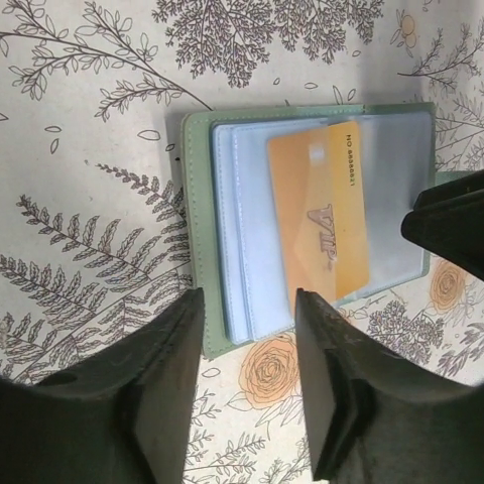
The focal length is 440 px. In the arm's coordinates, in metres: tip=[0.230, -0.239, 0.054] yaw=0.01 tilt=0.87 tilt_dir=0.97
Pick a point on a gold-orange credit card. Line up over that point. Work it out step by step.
Gold-orange credit card: pixel (314, 156)
Spot straight below the gripper: (205, 278)
Error right in the image ≈ 0.053 m
Error up in the image ≈ 0.048 m
Image right, in the arm's axes = (cos(yaw), sin(yaw)) = (cos(0.01), sin(0.01)) = (1.000, 0.010)
Image up, in the arm's axes = (-sin(yaw), cos(yaw)) = (-0.010, 1.000)
Move = error right × image right + error up × image up = 0.053 × (1.000, 0.010) + 0.048 × (-0.010, 1.000) = (0.053, 0.049) m
Goal = tip + move = (0.230, -0.239) + (0.053, 0.049) = (0.283, -0.190) m
Length of the move = √(0.053² + 0.049²) = 0.072 m
Already lined up (within 0.02 m)? 0.072 ≥ 0.02, so no
